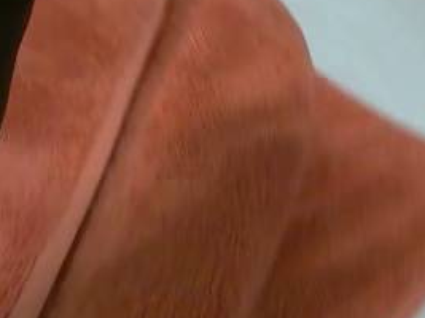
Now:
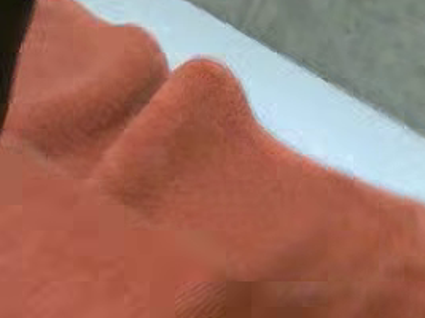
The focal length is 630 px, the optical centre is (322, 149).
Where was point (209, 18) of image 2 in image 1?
out of view
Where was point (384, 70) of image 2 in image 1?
out of view
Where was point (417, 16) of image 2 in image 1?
out of view
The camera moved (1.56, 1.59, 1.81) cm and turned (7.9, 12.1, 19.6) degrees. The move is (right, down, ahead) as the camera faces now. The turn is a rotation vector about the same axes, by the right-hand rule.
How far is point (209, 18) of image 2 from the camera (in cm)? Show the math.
In image 1: out of view, so can't triangulate
Depth by eye ≈ 67.6 cm
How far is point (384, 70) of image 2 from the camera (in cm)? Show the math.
In image 1: out of view, so can't triangulate
Depth by eye ≈ 63.6 cm
